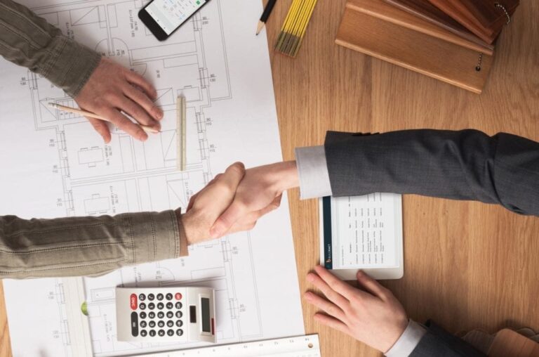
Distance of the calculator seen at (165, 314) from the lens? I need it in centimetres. 120.9
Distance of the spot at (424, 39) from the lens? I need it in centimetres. 118.3
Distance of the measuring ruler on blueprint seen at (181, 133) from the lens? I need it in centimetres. 121.4
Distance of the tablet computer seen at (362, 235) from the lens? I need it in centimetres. 121.4
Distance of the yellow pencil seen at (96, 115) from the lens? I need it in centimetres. 120.0
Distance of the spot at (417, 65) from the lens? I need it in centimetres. 118.7
